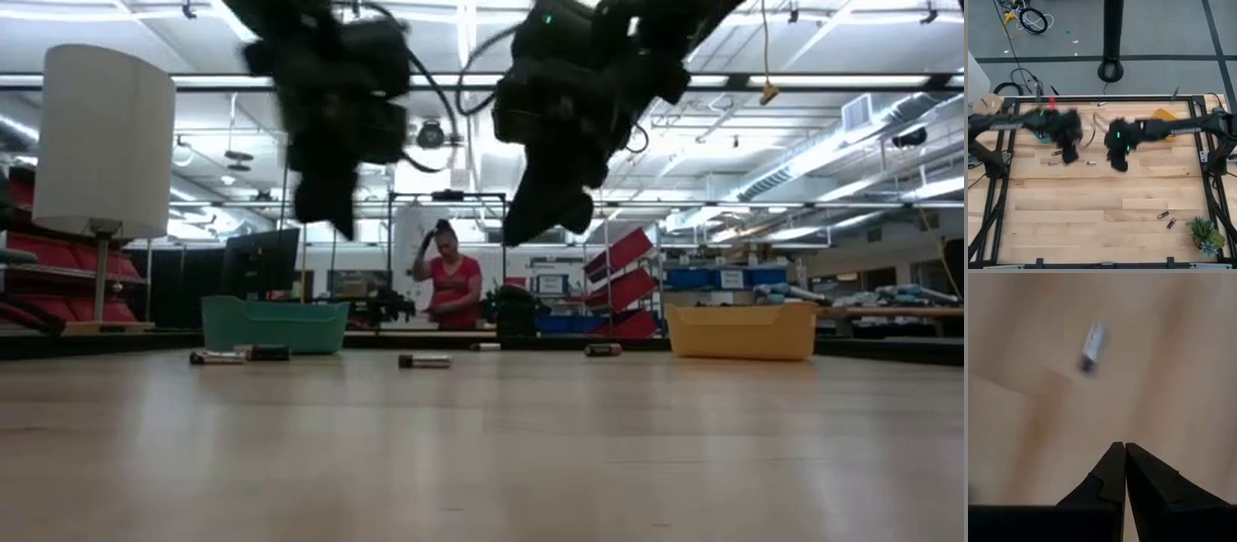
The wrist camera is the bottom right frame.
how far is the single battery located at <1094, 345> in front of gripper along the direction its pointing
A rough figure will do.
0.12 m
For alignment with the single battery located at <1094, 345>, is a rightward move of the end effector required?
No
